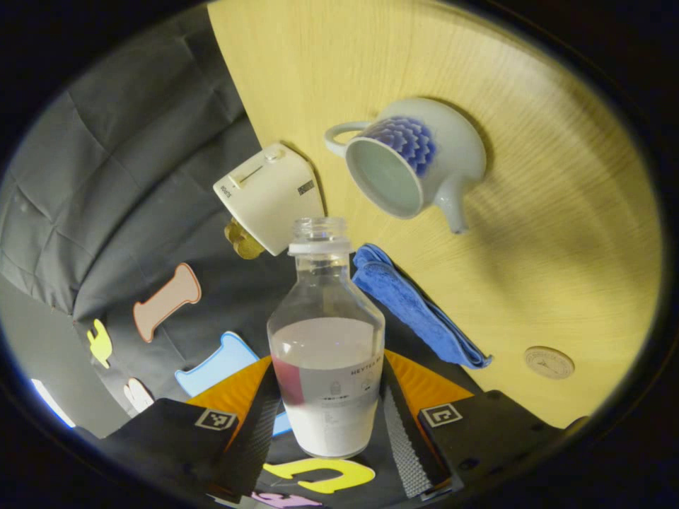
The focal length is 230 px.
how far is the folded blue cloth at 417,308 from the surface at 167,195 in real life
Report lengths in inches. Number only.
31.0
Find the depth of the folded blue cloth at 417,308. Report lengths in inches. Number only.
16.9
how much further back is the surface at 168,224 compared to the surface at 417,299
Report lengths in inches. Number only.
5.4
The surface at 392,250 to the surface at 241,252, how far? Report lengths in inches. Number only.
12.2
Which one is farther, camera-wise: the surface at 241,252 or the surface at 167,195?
surface at 167,195
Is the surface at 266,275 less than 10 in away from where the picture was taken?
No
